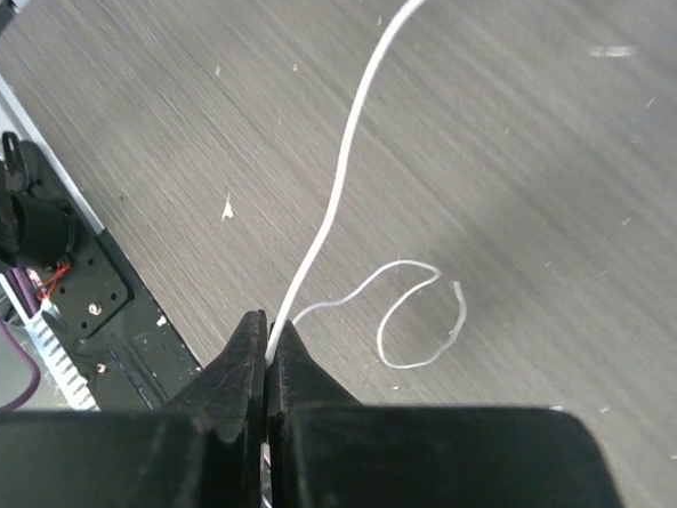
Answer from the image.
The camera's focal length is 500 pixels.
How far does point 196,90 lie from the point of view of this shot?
42.2 cm
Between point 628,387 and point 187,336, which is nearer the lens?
point 628,387
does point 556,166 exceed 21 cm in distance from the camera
yes
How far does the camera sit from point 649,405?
33.4 cm
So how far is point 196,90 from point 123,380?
26.2 cm
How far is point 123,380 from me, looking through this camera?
40.9 cm
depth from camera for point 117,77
44.1 cm
